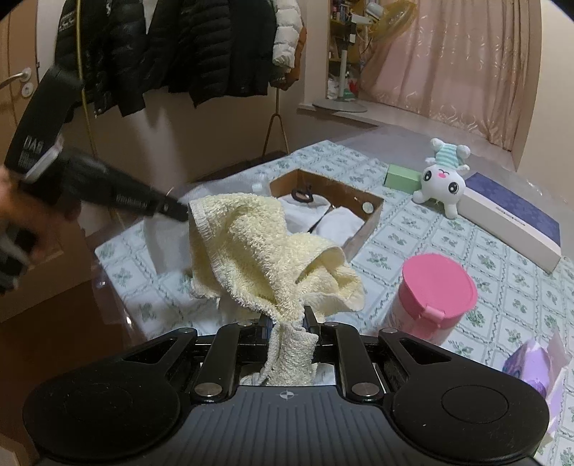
Prompt: For this image, determine the depth of the surface at x=404, y=329. Report lengths in cm.
Response: It's about 25.7 cm away.

Prompt: How far does the surface at x=494, y=118 lie from the point of view of this shot, in cm?
Response: Somewhere near 138.1 cm.

Prompt: Do you think the surface at x=464, y=341 or the surface at x=350, y=80 is closer to the camera?
Response: The surface at x=464, y=341 is the nearer one.

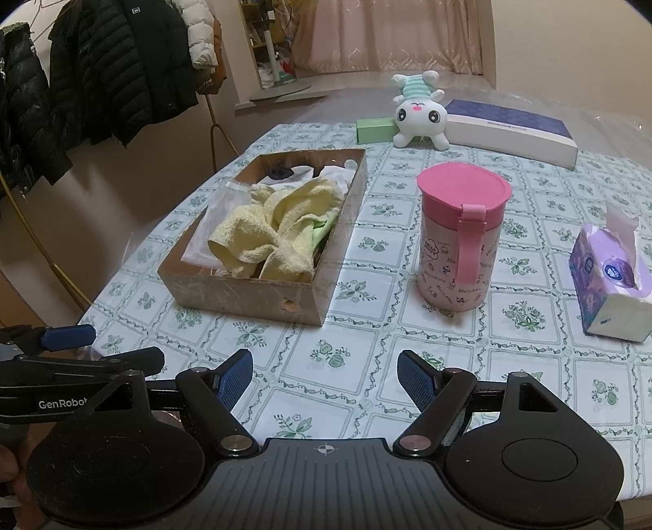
Prompt: For this image, determine the depth of the surface at x=243, y=63. Report lengths in cm.
Response: It's about 153.3 cm away.

Prompt: How far does the surface at x=197, y=179 lie from the point of view of this shot, in cm?
Response: Somewhere near 167.2 cm.

Prompt: Do you think the surface at x=390, y=193 or the surface at x=527, y=59 is closer to the camera?
Response: The surface at x=390, y=193 is the nearer one.

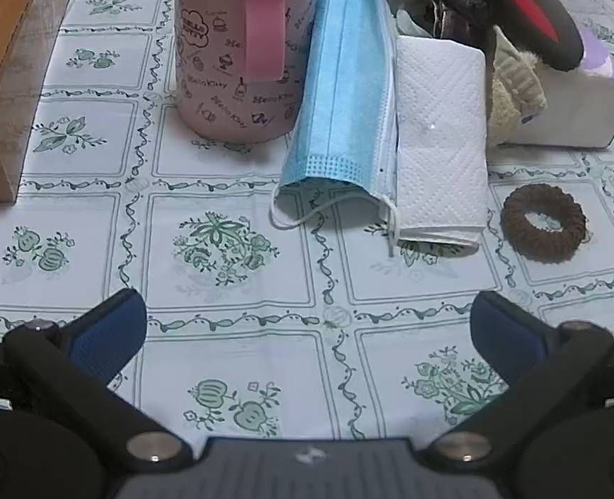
Prompt: For this image, determine the depth of the surface at x=299, y=316. Report lengths in cm.
Response: It's about 24.9 cm away.

Prompt: How far does the surface at x=424, y=332 lie from the point of view of this shot, in cm?
Response: Somewhere near 25.0 cm.

Prompt: Do you think the surface at x=533, y=34 or the surface at x=108, y=129 is closer to the camera?
Response: The surface at x=533, y=34 is the nearer one.

